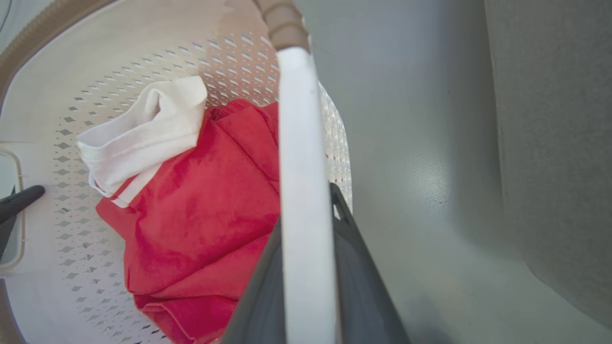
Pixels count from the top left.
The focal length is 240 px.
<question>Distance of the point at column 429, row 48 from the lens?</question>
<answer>370 millimetres</answer>
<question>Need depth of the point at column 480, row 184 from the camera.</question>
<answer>333 millimetres</answer>
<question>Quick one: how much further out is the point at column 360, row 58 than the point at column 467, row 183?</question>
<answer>69 millimetres</answer>
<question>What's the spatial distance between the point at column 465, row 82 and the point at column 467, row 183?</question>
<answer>153 millimetres</answer>
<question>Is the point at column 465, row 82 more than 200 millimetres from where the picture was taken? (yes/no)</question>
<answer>yes</answer>
